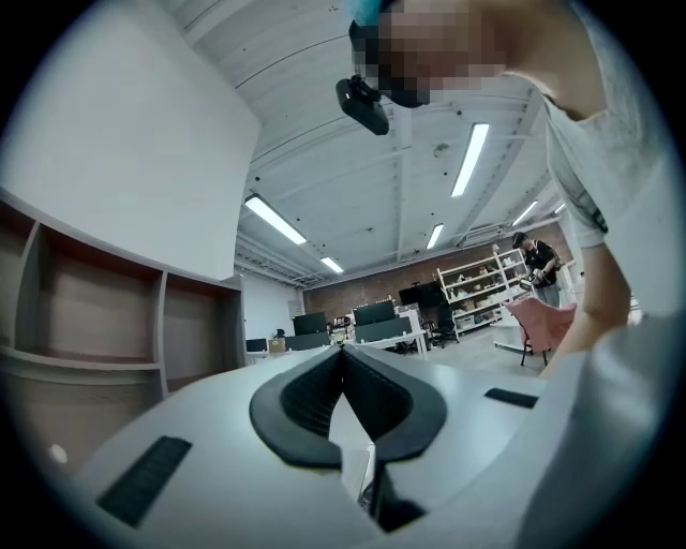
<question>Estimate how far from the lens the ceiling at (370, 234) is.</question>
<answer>137.6in.</answer>
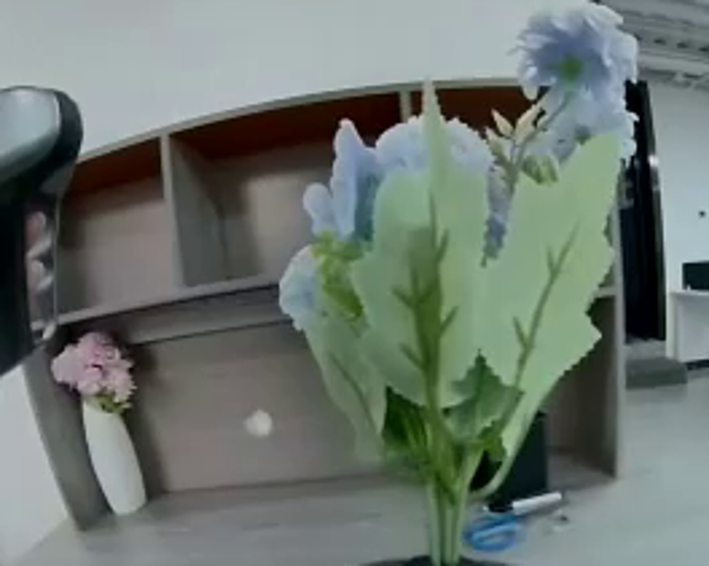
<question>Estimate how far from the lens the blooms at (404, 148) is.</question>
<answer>4.4in.</answer>
